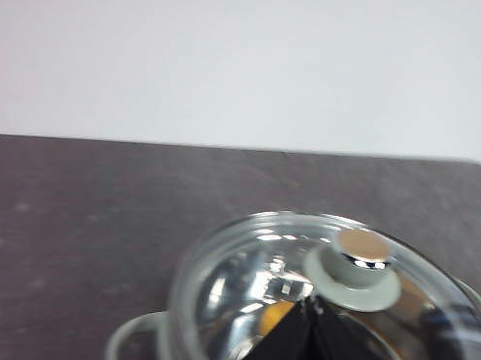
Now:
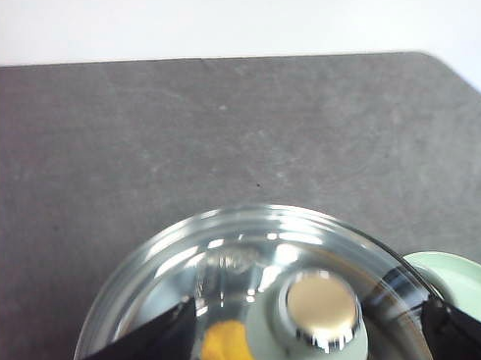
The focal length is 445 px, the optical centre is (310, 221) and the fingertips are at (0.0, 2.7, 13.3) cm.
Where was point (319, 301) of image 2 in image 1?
[362, 243]
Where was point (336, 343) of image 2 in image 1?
[372, 264]
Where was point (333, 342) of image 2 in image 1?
[370, 263]
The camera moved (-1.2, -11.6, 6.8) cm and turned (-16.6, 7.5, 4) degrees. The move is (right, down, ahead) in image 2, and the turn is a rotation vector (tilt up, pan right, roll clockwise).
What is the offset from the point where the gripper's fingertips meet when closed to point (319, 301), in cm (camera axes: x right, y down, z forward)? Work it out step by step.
In image 1: (362, 243)
Lens distortion: small
With the camera's turn undone = (362, 243) rotated by (16.6, -7.5, -4) degrees = (301, 110)
Disparity in y = 110 - 301 = -191 px
Pixels from centre = 110 - 221 = -111 px
Depth = (focal length * move down - pixels from centre * move ahead) / disparity = (445 * (-11.6) - (-111) * 6.8) / (-191) = (-5162 - (-754.8)) / (-191) = -4407.2 / (-191) = 23.1 cm
Right of the camera = (x - centre x) * depth / focal length = (319 - 310) * 23.1 / 445 = 0.5 cm
Down from the camera = (y - centre y) * depth / focal length = (301 - 221) * 23.1 / 445 = 4.2 cm
From the fingertips = (right, down, depth) - fingertips = (0.5, 4.2, 23.1) - (0.0, 2.7, 13.3) = (0.5, 1.5, 9.8) cm
Between the fingers? no
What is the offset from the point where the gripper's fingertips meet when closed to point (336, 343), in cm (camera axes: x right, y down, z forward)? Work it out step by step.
In image 1: (372, 264)
Lens distortion: small
With the camera's turn undone = (372, 264) rotated by (16.6, -7.5, -4) degrees = (312, 132)
Disparity in y = 132 - 343 = -211 px
Pixels from centre = 132 - 221 = -89 px
Depth = (focal length * move down - pixels from centre * move ahead) / disparity = (445 * (-11.6) - (-89) * 6.8) / (-211) = (-5162 - (-605.2)) / (-211) = -4556.8 / (-211) = 21.6 cm
Right of the camera = (x - centre x) * depth / focal length = (336 - 310) * 21.6 / 445 = 1.3 cm
Down from the camera = (y - centre y) * depth / focal length = (343 - 221) * 21.6 / 445 = 5.9 cm
From the fingertips = (right, down, depth) - fingertips = (1.3, 5.9, 21.6) - (0.0, 2.7, 13.3) = (1.3, 3.2, 8.3) cm
Between the fingers? no
